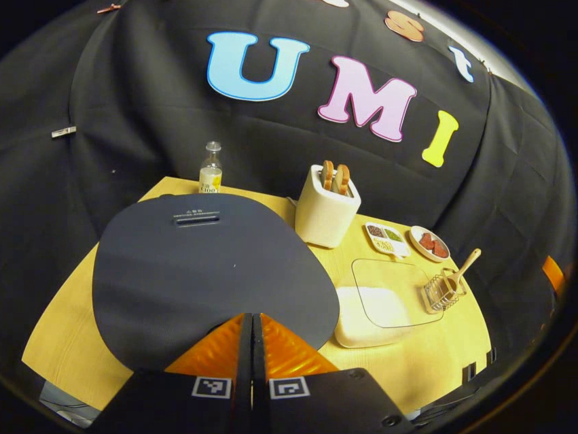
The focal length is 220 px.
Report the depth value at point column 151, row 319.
It's 0.119 m away.
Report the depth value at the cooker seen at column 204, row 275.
It's 0.164 m away.
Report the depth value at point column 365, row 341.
It's 0.293 m away.
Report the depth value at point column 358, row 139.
It's 0.687 m away.
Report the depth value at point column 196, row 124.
It's 0.580 m away.
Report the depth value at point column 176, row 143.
It's 0.596 m away.
